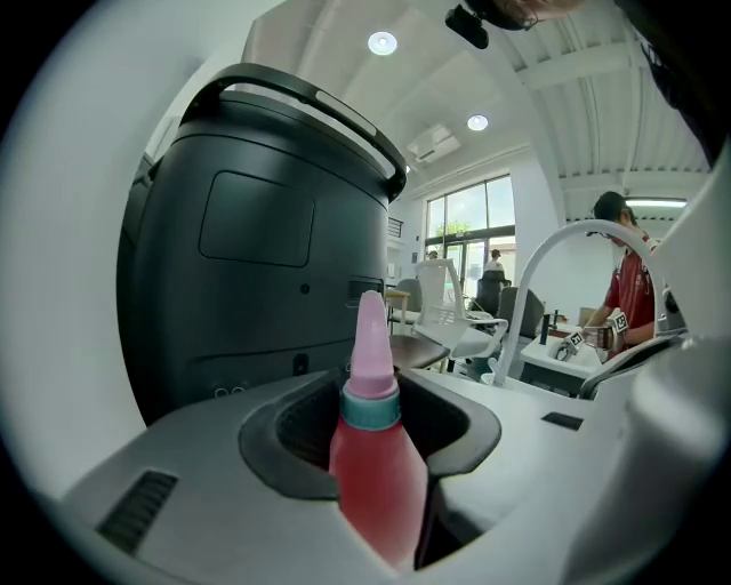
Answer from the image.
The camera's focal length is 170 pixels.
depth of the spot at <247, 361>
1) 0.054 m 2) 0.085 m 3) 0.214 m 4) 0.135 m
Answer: 3
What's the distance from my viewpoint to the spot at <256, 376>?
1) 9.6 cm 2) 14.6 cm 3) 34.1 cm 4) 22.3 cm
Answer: 4
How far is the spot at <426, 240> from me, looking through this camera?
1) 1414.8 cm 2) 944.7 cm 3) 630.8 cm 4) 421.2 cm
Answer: 3
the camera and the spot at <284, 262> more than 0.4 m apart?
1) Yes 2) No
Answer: 2
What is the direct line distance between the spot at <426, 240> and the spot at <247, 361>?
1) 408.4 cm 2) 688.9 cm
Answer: 2
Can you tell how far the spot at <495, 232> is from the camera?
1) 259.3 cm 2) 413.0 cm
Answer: 2
